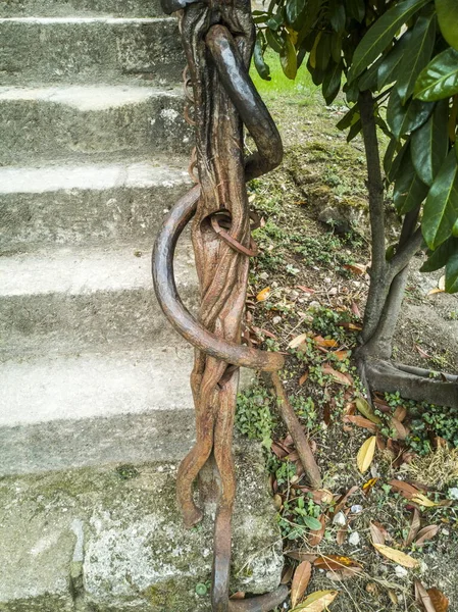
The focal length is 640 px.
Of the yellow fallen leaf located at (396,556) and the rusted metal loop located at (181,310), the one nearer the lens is the rusted metal loop.
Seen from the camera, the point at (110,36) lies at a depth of 1.62 meters.
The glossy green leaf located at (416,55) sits 0.89 meters from the camera.
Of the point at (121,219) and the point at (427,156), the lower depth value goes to the point at (427,156).
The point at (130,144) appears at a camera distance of 1.60 meters.
